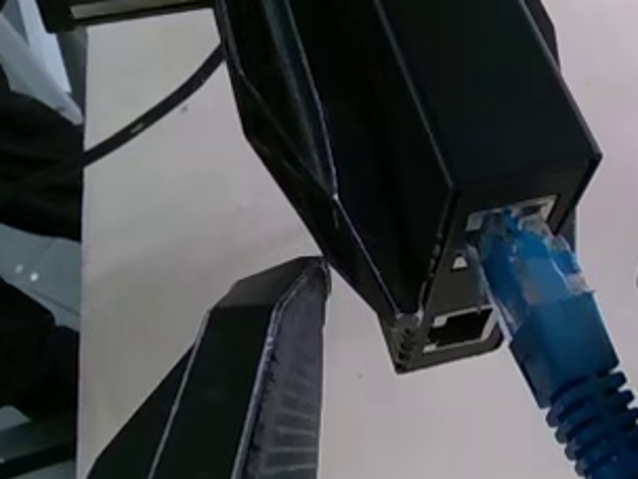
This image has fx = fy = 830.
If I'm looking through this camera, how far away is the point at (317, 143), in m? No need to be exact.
0.11 m
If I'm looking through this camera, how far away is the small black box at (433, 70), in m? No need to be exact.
0.10 m
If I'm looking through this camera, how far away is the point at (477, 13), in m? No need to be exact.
0.10 m
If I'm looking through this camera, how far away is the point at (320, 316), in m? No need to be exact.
0.10 m
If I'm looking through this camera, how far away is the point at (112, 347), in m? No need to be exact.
0.29 m
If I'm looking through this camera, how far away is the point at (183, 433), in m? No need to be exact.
0.07 m
